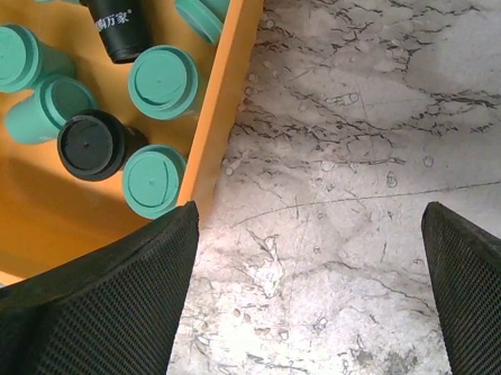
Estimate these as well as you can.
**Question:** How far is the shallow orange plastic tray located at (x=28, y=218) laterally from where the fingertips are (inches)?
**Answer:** left: 6.5 in

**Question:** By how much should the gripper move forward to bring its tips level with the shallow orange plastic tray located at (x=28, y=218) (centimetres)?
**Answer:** 5.8 cm

